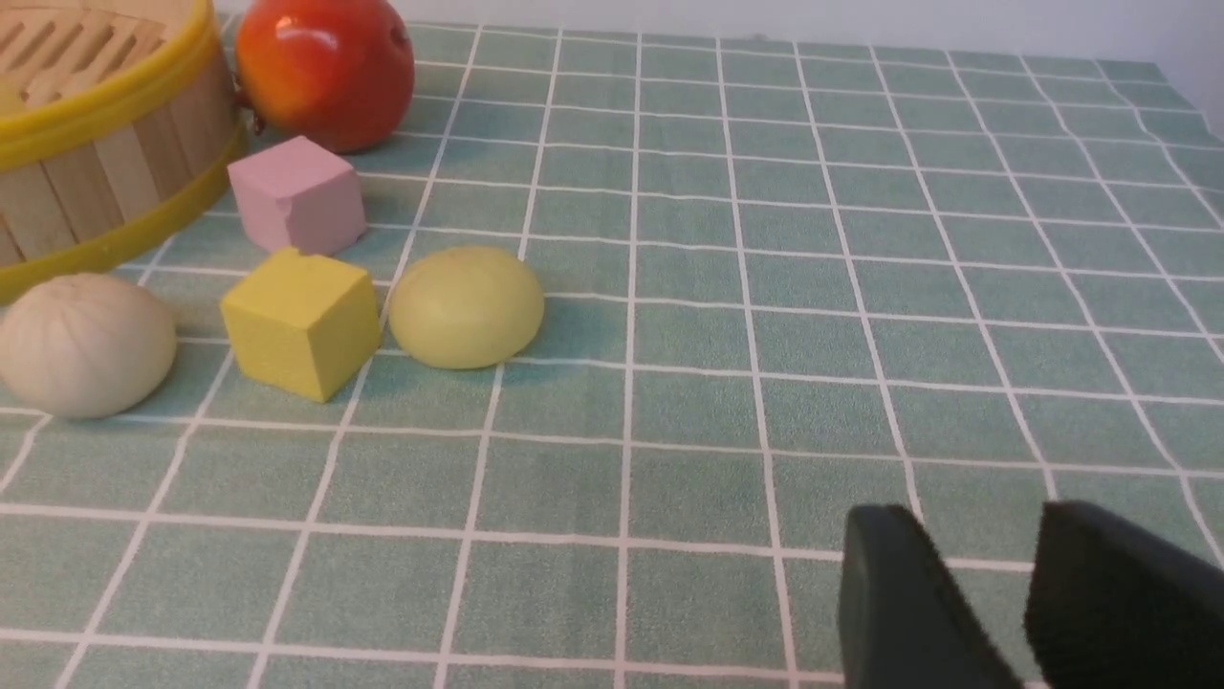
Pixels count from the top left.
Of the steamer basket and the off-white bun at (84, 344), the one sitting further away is the steamer basket.
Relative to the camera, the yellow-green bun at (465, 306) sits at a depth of 30 centimeters.
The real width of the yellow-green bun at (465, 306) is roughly 6 centimeters.
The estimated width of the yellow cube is 5 centimeters.
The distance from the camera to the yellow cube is 28 centimeters.
